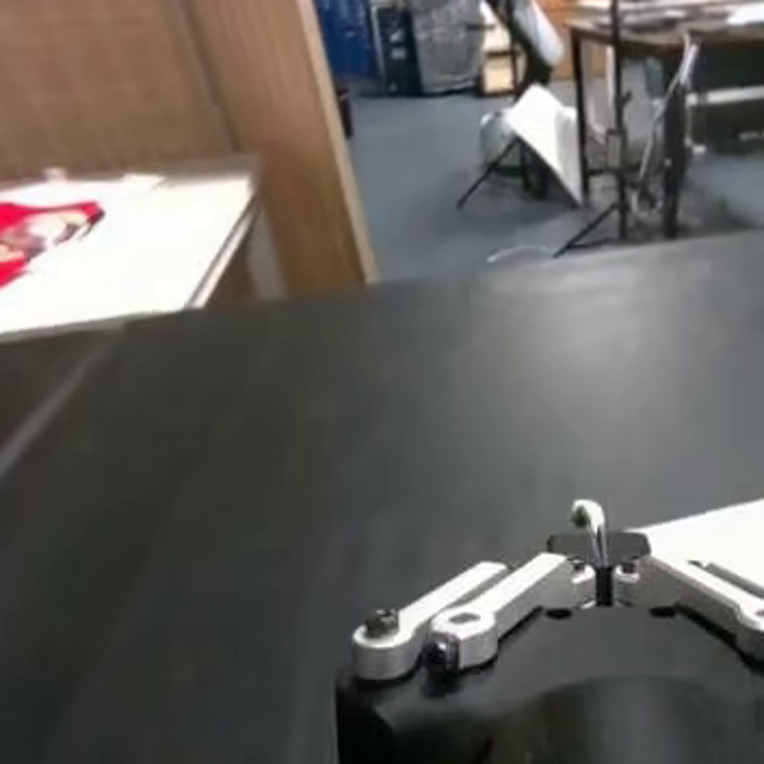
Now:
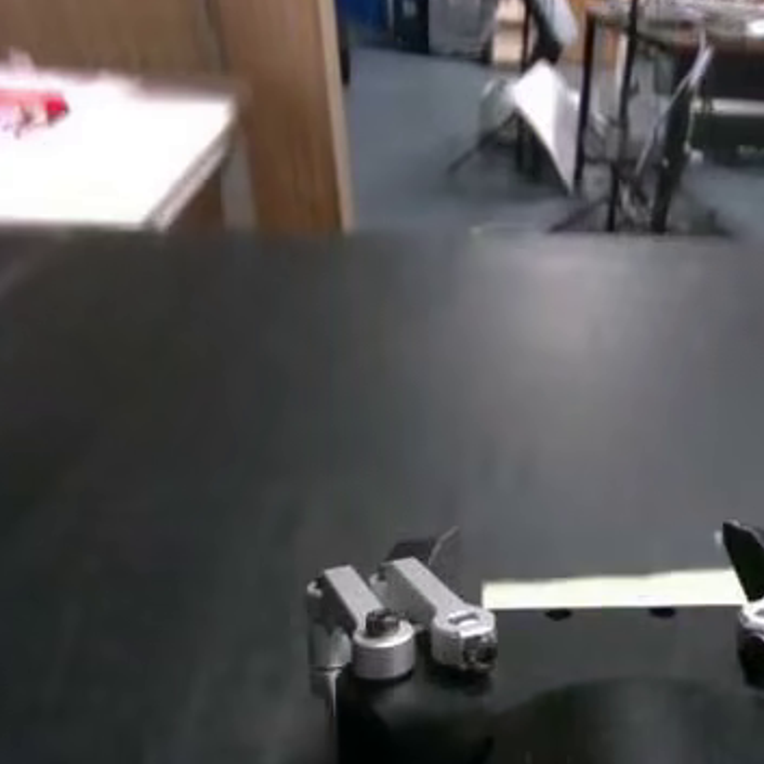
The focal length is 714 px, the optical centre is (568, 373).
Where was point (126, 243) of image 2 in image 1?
[173, 323]
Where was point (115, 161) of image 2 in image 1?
[152, 252]
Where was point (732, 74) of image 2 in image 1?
[722, 64]
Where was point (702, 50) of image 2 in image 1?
[687, 47]
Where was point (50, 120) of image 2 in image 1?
[91, 226]
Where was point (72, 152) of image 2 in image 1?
[113, 251]
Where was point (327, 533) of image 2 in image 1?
[396, 561]
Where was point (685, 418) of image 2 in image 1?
[710, 410]
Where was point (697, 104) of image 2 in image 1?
[692, 100]
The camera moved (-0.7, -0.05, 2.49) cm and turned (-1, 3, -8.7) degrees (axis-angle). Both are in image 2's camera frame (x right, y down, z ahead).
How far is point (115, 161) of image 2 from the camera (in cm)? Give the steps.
Match in image 1: (152, 252)
Lens distortion: small
Corrected for the turn = (152, 252) rotated by (1, -3, 8.7) degrees = (124, 168)
Disparity in x = 124 - 115 = 9 px, too small to triangulate
Depth ≈ 66.7 cm
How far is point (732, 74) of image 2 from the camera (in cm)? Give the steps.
Match in image 1: (722, 64)
Lens distortion: small
Corrected for the turn = (722, 64) rotated by (1, -3, 8.7) degrees = (730, 77)
Disparity in y = 77 - 74 = 3 px, too small to triangulate
Depth ≈ 381.4 cm
